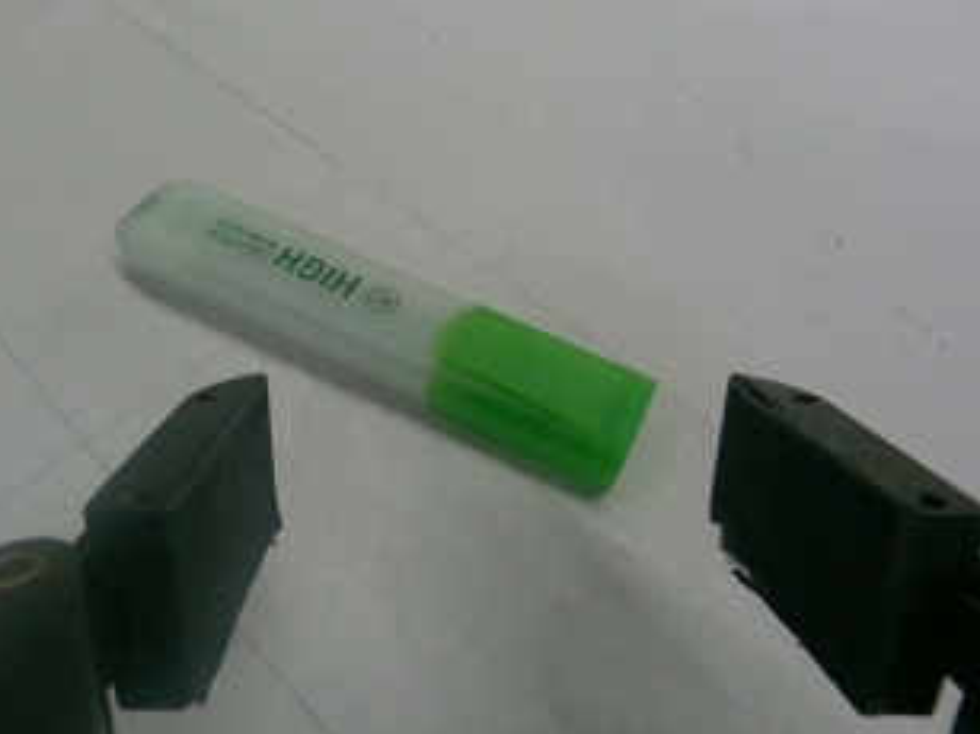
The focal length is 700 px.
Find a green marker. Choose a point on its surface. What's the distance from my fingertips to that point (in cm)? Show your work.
Where the fingertips would meet: pixel (487, 435), depth ≈ 11.2 cm
Green marker: pixel (496, 374), depth ≈ 13.2 cm
Ahead = object depth - fingertip depth = 13.2 - 11.2 = 2.0 cm
Right of the fingertips ≈ 0.3 cm
Down from the fingertips ≈ -1.0 cm
Straight-line distance = √(ahead² + right² + down²) = √(2.0² + 0.3² + (-1.0)²) = 2.3 cm
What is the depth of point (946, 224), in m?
0.182
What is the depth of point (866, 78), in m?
0.218
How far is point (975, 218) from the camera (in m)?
0.184
